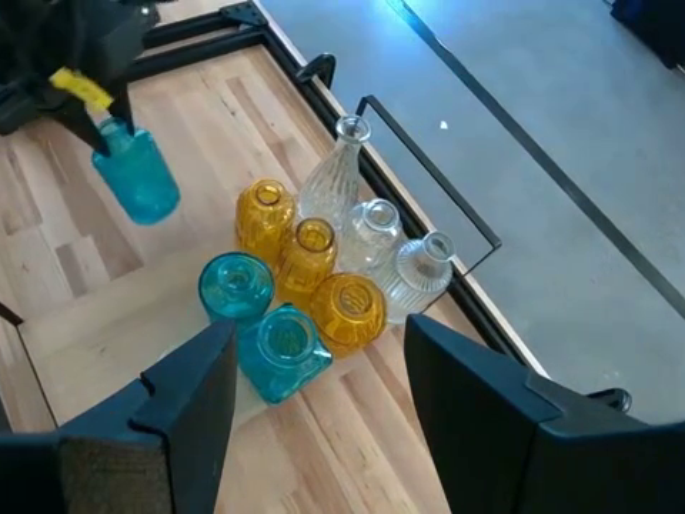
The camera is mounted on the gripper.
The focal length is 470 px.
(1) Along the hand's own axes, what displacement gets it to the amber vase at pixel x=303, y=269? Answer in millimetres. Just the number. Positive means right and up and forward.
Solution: 12, -107, 306
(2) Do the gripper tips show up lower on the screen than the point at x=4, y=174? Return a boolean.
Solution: True
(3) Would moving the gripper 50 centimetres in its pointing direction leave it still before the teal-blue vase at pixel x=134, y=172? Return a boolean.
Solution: False
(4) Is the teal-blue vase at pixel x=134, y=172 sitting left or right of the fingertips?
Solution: left
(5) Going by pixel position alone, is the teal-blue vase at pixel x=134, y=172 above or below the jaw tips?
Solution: Above
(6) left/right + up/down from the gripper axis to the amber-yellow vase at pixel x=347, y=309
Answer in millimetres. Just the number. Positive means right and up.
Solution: 49, -130
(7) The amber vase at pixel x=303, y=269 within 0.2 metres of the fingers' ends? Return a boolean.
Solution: False
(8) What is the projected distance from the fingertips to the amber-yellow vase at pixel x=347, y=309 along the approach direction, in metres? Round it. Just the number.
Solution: 0.27
